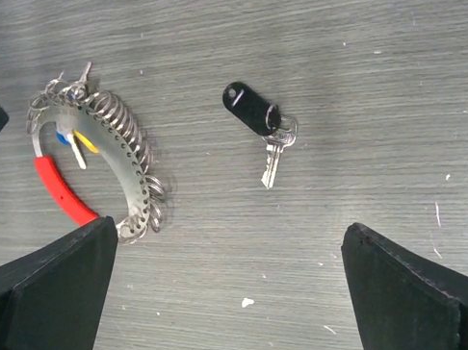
Right or left: which way to slide the gripper toward the small dark key? Answer in a sentence. Answer: I'd say right.
How much farther forward along the gripper's axis is the small dark key than the fingertips? Answer in a sentence. Answer: That'd be 0.149 metres.
